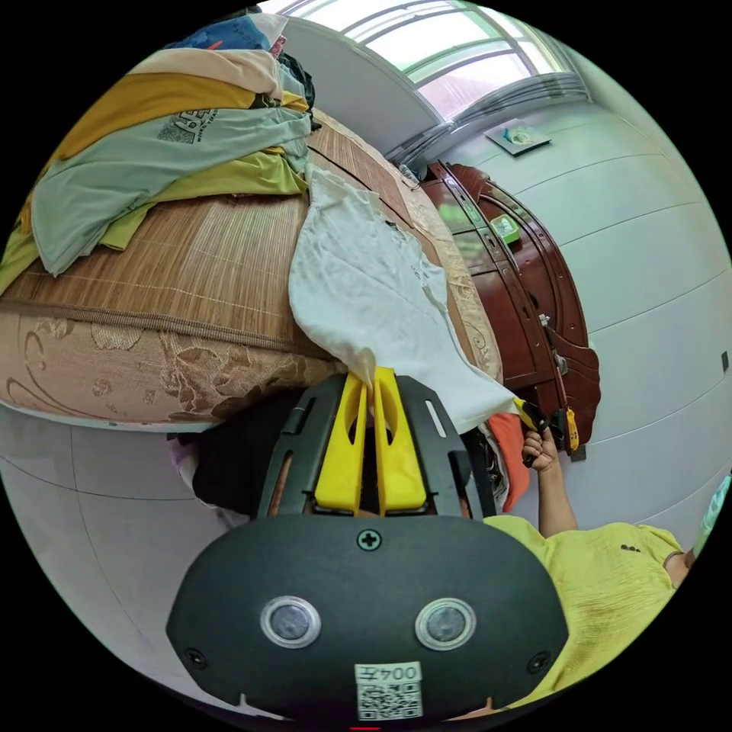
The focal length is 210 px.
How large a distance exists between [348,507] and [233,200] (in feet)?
1.630

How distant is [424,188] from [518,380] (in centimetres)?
182.4

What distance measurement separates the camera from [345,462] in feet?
0.234

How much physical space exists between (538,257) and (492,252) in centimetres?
37.7

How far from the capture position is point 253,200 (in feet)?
1.032

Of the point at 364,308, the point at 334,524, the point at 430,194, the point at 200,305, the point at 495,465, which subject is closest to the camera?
the point at 334,524

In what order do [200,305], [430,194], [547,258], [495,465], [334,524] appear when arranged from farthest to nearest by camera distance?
1. [430,194]
2. [547,258]
3. [495,465]
4. [200,305]
5. [334,524]

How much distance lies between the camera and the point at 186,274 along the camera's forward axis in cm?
20.2

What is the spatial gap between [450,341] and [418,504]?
78.8 cm

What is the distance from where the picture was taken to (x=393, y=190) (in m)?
1.036

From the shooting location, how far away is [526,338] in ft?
3.331

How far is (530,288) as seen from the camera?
1.130 metres

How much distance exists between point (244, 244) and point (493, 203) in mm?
2008

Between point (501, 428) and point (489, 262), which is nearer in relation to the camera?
point (501, 428)

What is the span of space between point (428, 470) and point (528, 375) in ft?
4.071

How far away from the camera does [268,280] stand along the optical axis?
11.72 inches

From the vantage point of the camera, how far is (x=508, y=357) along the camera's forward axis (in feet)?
3.429

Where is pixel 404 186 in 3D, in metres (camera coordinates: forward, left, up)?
(1.295, -0.270, 1.457)

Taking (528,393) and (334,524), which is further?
(528,393)

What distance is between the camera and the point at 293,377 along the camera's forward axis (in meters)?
0.306

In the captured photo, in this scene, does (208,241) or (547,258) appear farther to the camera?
(547,258)

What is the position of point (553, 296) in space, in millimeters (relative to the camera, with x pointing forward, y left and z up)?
(1043, -1198, 495)

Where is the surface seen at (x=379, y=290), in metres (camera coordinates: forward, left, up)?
(0.521, -0.024, 0.210)
